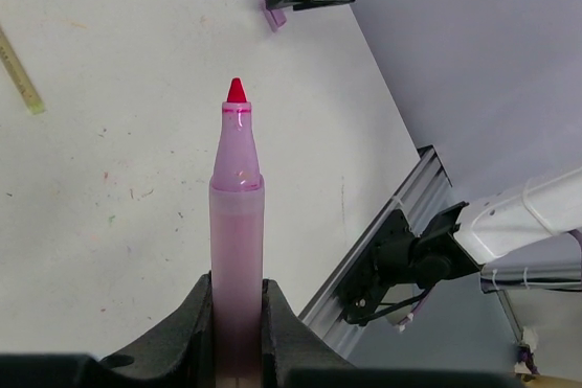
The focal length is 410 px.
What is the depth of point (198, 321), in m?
0.10
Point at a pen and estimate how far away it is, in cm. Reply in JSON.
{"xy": [237, 182], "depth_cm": 10.2}
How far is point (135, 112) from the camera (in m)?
0.39
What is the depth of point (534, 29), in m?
0.56
